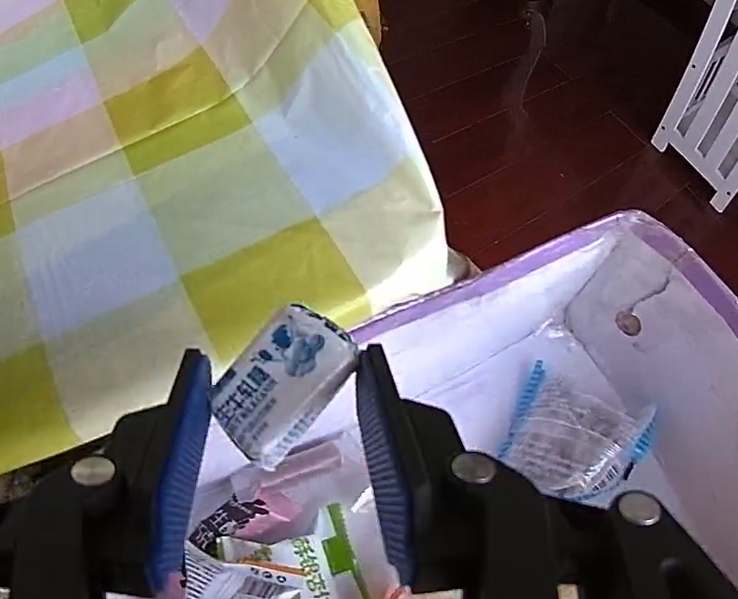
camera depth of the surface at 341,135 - 22 cm
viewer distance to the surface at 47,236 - 20 cm
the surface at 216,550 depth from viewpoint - 25 cm
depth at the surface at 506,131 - 108 cm
